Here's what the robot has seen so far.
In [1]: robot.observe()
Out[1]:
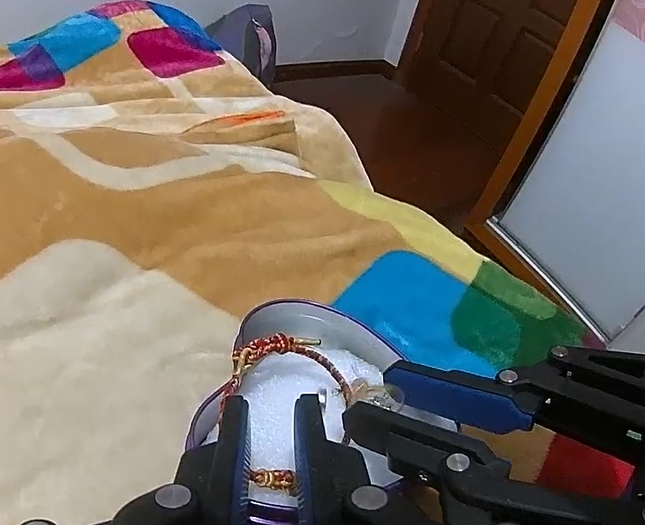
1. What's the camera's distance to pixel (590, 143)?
37.4 inches.
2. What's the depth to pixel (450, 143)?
70.5 inches.
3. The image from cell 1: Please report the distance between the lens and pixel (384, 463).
5.9 inches.
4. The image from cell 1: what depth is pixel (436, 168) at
63.7 inches.
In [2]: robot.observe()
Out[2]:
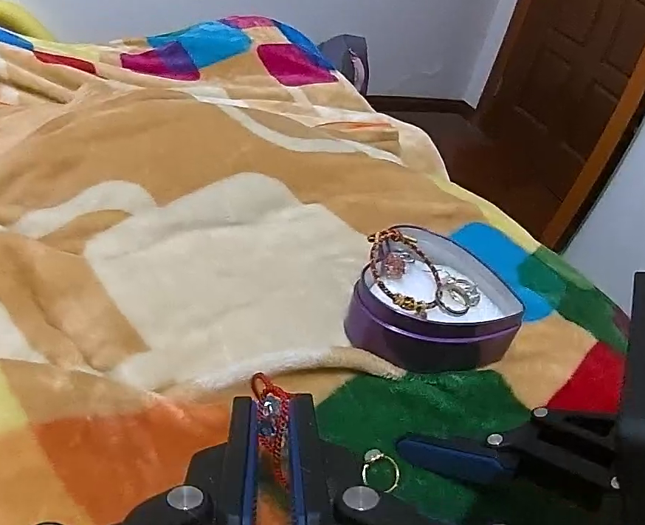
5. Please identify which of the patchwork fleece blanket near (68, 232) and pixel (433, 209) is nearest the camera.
The patchwork fleece blanket near (68, 232).
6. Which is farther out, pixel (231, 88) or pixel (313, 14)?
Pixel (313, 14).
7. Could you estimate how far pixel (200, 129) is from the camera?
13.2 inches.
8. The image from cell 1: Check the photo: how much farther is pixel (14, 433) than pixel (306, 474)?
2.3 inches.
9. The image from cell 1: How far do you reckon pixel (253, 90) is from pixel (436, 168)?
46.1 inches.
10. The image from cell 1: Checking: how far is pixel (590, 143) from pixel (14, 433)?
46.7 inches.
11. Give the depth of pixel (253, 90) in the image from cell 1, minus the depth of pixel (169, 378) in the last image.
14.6 inches.
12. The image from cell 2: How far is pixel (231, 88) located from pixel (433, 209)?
16.6 inches.
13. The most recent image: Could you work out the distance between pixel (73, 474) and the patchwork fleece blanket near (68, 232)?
6.7 inches.
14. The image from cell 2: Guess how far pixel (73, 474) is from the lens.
5.0 inches.
